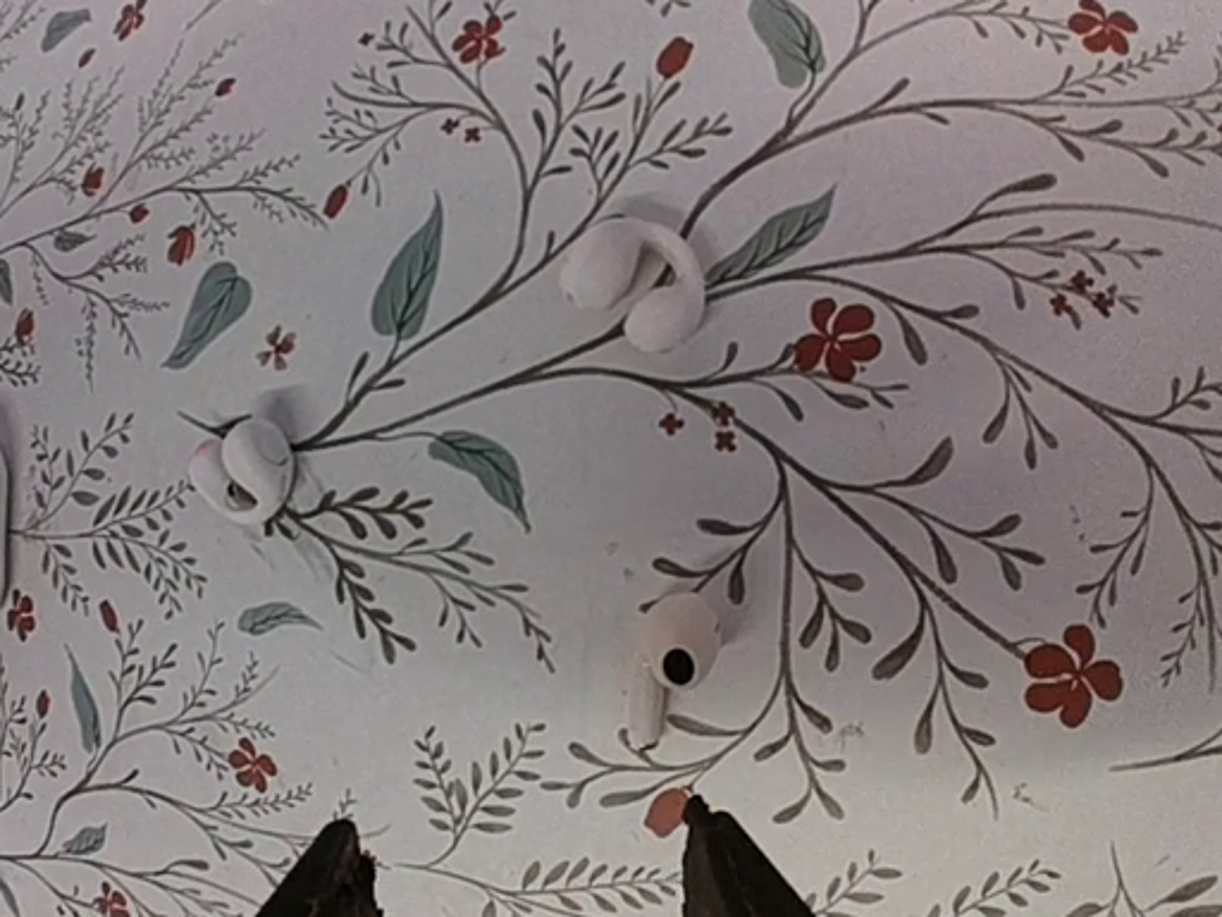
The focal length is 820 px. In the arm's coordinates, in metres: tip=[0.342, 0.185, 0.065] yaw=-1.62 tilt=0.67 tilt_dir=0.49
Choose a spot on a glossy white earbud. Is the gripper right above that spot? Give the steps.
Glossy white earbud: pixel (664, 321)
Where the gripper would land: (639, 746)
Error right in the picture ≈ 0.009 m
Error up in the picture ≈ 0.079 m
Picture right, in the arm's axes = (cos(yaw), sin(yaw)) = (cos(-1.62), sin(-1.62)) = (-0.049, -0.999)
Picture up, in the arm's axes = (-sin(yaw), cos(yaw)) = (0.999, -0.049)
Move = error right · picture right + error up · picture up = 0.009 · (-0.049, -0.999) + 0.079 · (0.999, -0.049) = (0.078, -0.013) m
Target = tip + move = (0.342, 0.185) + (0.078, -0.013) = (0.420, 0.172) m
Length of the move = √(0.078² + (-0.013)²) = 0.079 m
Lined up (within 0.02 m)? 0.079 ≥ 0.02, so no
